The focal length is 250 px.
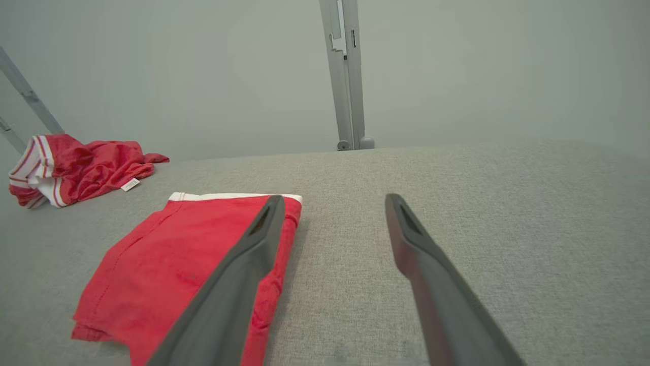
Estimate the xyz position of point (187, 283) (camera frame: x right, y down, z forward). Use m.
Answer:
(-0.106, 0.079, 0.192)

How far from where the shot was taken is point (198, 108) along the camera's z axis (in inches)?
28.21

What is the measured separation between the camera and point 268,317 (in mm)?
179

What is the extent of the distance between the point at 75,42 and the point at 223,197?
31.46 inches

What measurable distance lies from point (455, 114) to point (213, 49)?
0.626m

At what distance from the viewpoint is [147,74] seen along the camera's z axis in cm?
67.7

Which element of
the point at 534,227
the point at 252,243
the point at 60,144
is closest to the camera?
the point at 252,243

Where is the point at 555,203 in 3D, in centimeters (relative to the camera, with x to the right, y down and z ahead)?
(24.6, 2.3, 25.8)

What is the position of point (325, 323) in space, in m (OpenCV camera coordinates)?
(0.001, 0.110, 0.193)

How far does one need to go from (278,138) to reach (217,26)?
0.310 meters

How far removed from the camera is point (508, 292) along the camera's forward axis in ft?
0.630

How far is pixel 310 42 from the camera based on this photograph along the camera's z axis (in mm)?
577

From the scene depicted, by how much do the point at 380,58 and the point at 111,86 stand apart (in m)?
0.766

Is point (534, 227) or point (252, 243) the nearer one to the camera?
point (252, 243)

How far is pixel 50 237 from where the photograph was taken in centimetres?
33.7

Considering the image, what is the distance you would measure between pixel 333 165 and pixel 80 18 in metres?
0.789

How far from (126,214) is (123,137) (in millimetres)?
644

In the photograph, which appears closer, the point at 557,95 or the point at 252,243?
the point at 252,243

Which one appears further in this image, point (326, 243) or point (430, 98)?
point (430, 98)

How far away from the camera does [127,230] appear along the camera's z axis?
317 mm

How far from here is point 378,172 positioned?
34.7cm

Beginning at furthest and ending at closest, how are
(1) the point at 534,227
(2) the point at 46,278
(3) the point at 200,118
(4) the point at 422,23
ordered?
1. (3) the point at 200,118
2. (4) the point at 422,23
3. (2) the point at 46,278
4. (1) the point at 534,227

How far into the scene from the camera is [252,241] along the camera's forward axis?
83 mm
